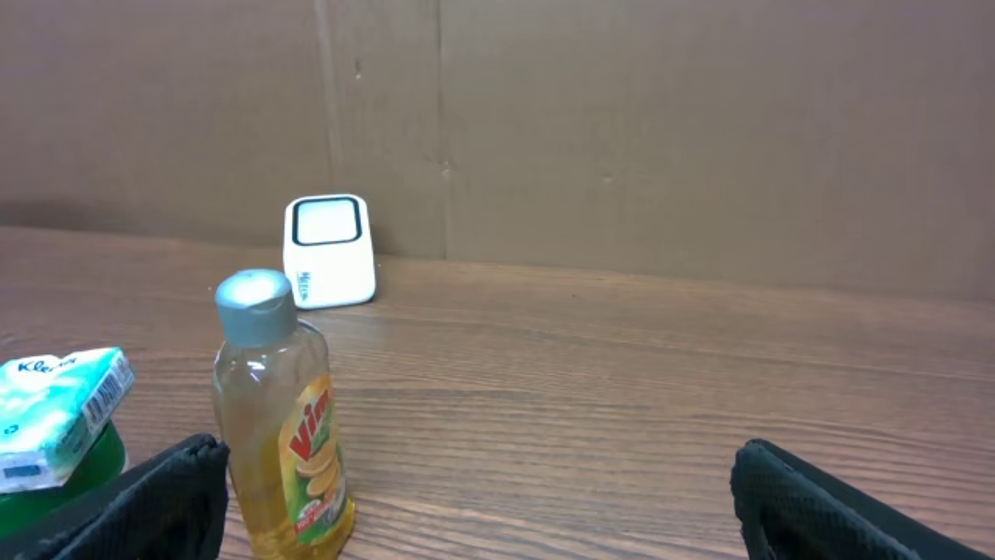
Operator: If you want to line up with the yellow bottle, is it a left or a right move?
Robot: left
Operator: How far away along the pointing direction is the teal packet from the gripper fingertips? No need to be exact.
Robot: 11 centimeters
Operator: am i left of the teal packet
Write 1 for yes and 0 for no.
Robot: 0
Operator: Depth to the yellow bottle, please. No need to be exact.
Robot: 23 centimeters
